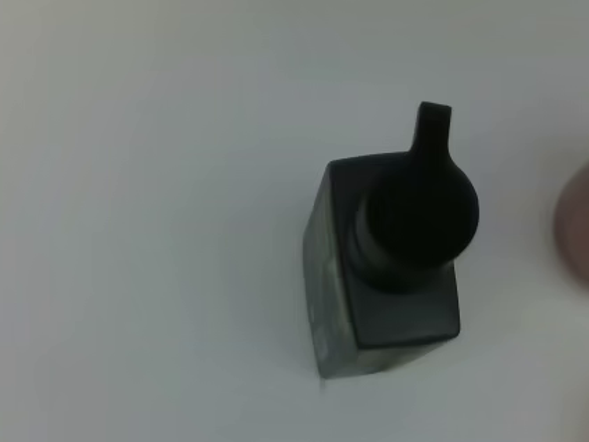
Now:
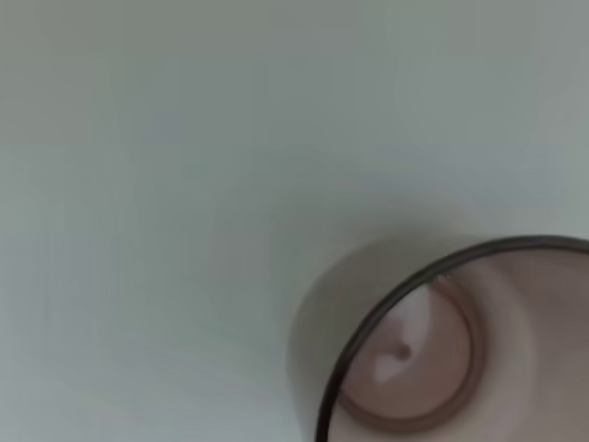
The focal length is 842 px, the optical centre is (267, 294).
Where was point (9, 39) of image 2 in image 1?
[426, 63]
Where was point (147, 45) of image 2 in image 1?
[500, 71]
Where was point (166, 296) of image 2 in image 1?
[505, 202]
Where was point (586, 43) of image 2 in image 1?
out of view
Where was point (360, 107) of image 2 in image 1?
out of view
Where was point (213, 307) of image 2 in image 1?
[533, 211]
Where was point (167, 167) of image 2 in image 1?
[508, 133]
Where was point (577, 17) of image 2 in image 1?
out of view
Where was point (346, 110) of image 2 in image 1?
out of view
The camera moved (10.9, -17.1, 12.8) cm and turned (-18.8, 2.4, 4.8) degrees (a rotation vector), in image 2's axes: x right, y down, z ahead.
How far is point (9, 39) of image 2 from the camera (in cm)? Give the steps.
Match in image 1: (426, 63)
Lens distortion: small
Corrected for the turn = (426, 63) rotated by (18.8, -2.4, -4.8) degrees = (377, -288)
Disparity in x = 377 - 9 = 368 px
Pixels from centre = 377 - 267 = 110 px
Depth = (focal length · move right - pixels from centre · move ahead) / disparity = (842 · 10.9 - 110 · 12.8) / 368 = (9177.8 - 1408) / 368 = 7769.8 / 368 = 21.1 cm
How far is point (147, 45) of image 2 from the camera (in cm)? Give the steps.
Match in image 1: (500, 71)
Lens distortion: small
Corrected for the turn = (500, 71) rotated by (18.8, -2.4, -4.8) degrees = (462, -283)
Disparity in y = -283 - 45 = -328 px
Pixels from centre = -283 - 294 = -577 px
Depth = (focal length · move down - pixels from centre · move ahead) / disparity = (842 · (-17.1) - (-577) · 12.8) / (-328) = (-14398.2 - (-7385.6)) / (-328) = -7012.6 / (-328) = 21.4 cm
